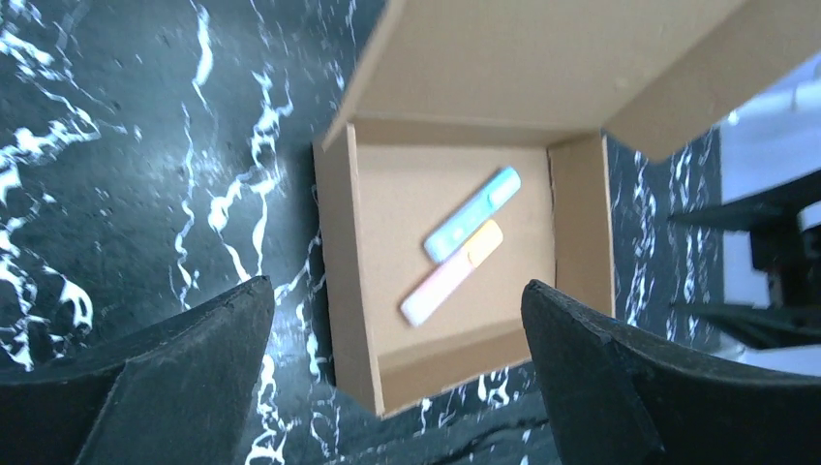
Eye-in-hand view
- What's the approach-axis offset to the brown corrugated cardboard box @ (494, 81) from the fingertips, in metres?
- 0.165 m ahead.
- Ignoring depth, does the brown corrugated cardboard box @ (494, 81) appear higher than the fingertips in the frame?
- Yes.
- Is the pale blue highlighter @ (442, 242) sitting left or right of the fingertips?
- That's right.
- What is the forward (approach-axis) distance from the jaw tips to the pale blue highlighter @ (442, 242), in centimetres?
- Something like 13.4 cm.
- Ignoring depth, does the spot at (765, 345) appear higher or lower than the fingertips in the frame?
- In the frame, the spot at (765, 345) appears lower than the fingertips.
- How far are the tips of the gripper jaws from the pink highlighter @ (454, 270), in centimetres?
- The fingertips are 20.6 cm from the pink highlighter @ (454, 270).
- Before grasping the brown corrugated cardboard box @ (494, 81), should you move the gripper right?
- Yes
